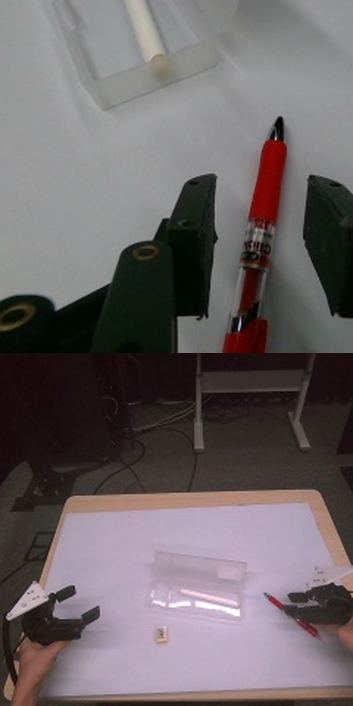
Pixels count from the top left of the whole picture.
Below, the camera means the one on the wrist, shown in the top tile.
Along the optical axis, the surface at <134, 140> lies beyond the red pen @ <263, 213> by 3.9 centimeters.
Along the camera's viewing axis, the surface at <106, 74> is 19.0 centimeters out.
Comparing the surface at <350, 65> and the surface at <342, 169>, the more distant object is the surface at <350, 65>.
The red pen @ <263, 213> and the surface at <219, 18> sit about 13.4 centimeters from each other.
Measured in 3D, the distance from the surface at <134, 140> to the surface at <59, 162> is 3.8 centimeters.
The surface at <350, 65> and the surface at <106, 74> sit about 13.8 centimeters from each other.
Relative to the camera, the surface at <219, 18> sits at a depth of 19.7 centimeters.
